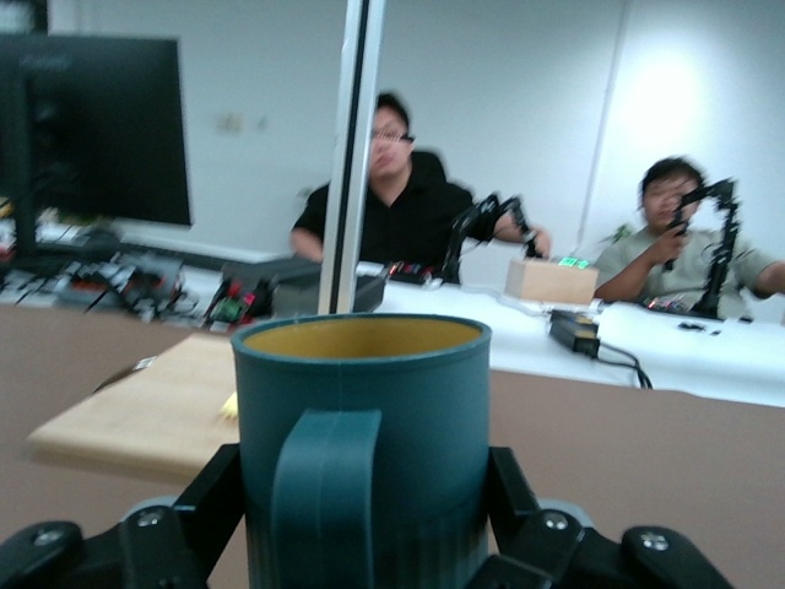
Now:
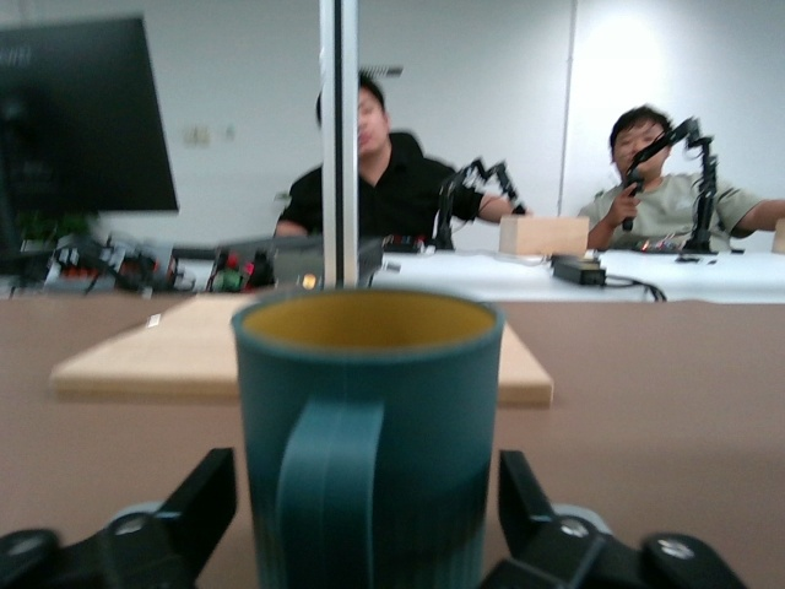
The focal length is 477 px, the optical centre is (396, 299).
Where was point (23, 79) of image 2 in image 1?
[60, 84]
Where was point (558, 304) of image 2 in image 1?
[544, 379]
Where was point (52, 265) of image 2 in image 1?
[62, 276]
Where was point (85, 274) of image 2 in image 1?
[92, 287]
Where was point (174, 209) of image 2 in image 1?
[186, 223]
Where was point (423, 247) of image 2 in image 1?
[430, 279]
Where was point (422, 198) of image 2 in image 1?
[437, 222]
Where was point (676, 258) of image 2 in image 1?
[680, 322]
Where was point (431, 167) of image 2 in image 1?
[450, 191]
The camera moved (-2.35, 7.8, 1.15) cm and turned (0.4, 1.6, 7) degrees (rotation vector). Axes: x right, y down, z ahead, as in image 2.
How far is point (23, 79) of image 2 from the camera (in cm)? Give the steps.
Match in image 1: (60, 84)
Lens distortion: small
Corrected for the turn = (60, 84) rotated by (-0.4, -1.6, -7) degrees = (17, 128)
Shift in y = 128 - 79 = 49 px
Pixels from centre = 128 - 299 = -171 px
Depth = (focal length × move down - pixels from centre × move ahead) / shift = (477 × 7.8 - (-171) × 1.15) / 49 = (3720.6 - (-196.65)) / 49 = 3917.25 / 49 = 79.9 cm
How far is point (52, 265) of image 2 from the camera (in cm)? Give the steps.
Match in image 1: (62, 276)
Lens distortion: small
Corrected for the turn = (62, 276) rotated by (-0.4, -1.6, -7) degrees = (42, 321)
Shift in y = 321 - 265 = 56 px
Pixels from centre = 321 - 299 = 22 px
Depth = (focal length × move down - pixels from centre × move ahead) / shift = (477 × 7.8 - 22 × 1.15) / 56 = (3720.6 - 25.3) / 56 = 3695.3 / 56 = 66.0 cm
